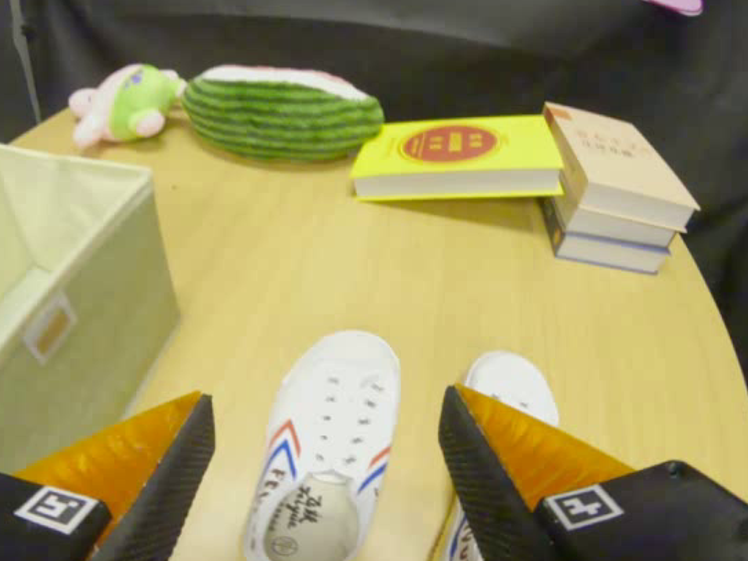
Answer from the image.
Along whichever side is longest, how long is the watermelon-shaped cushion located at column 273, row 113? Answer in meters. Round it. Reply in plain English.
Measured end to end, the watermelon-shaped cushion located at column 273, row 113 is approximately 0.28 m.
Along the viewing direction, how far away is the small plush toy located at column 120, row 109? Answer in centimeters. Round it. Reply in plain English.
The small plush toy located at column 120, row 109 is at a depth of 59 cm.
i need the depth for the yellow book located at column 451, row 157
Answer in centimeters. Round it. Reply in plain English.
From where the picture was taken, the yellow book located at column 451, row 157 is about 54 cm away.
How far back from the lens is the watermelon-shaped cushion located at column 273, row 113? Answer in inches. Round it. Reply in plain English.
The watermelon-shaped cushion located at column 273, row 113 has a depth from the camera of 22 in.
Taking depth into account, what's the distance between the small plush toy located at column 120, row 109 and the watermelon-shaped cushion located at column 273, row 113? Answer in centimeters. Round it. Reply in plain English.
The real-world distance between the small plush toy located at column 120, row 109 and the watermelon-shaped cushion located at column 273, row 113 is approximately 24 cm.
